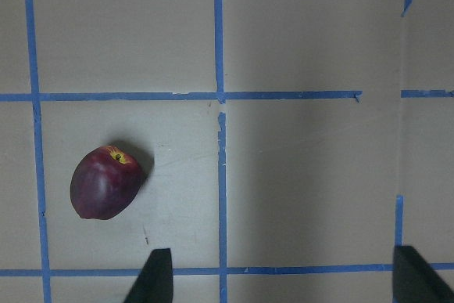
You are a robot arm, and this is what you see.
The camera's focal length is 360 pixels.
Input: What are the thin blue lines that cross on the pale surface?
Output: They look like strips of blue tape.
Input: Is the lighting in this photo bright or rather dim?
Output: Rather dim.
Input: Fingertips to the dark red apple at (105, 182): how far? Use cm. Round it.
Output: 31 cm
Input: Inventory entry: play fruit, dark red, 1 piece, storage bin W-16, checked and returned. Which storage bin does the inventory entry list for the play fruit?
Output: The entry lists storage bin W-16.
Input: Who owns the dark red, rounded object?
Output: The photo can't show that.
